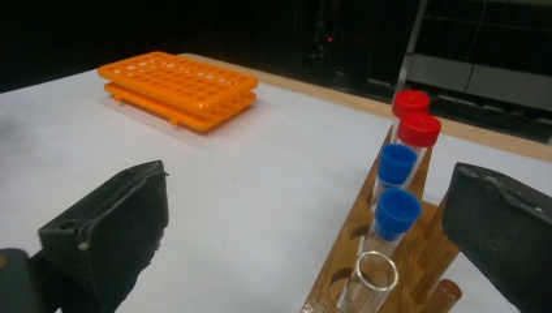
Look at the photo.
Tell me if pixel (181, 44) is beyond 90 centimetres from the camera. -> Yes.
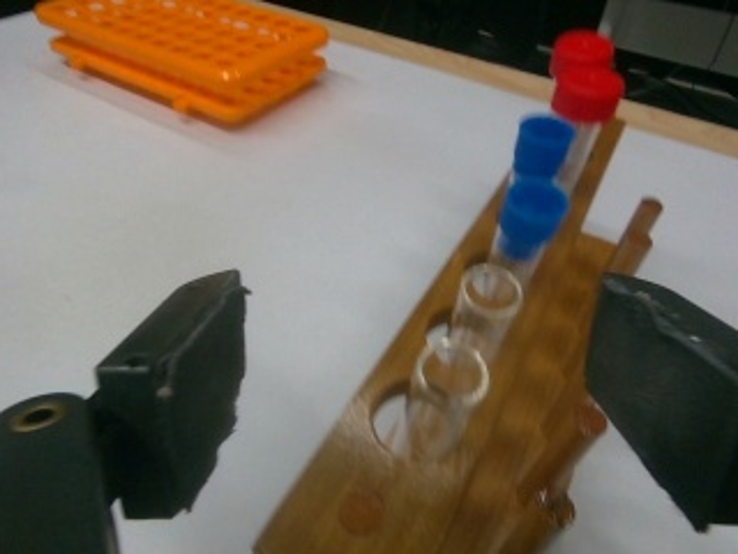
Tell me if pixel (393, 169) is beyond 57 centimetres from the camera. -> No.
